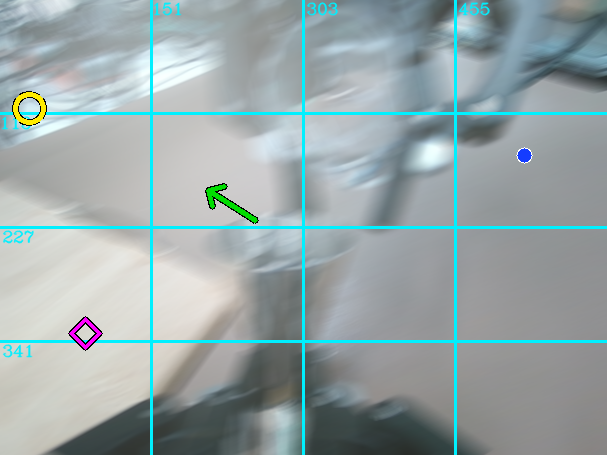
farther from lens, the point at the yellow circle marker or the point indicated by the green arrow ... the point at the yellow circle marker
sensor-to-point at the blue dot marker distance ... 0.533 m
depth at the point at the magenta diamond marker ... 0.212 m
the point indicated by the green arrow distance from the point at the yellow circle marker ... 0.267 m
